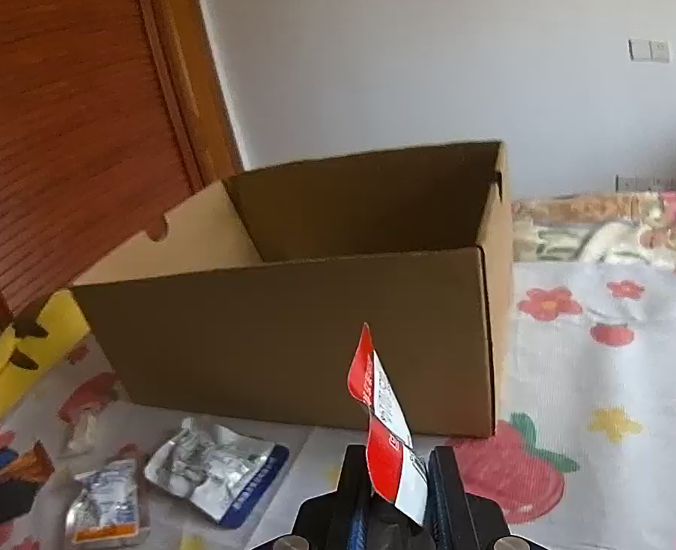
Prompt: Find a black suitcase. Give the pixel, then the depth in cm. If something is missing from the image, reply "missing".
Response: missing

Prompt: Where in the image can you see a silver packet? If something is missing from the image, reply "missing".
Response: [215, 469]

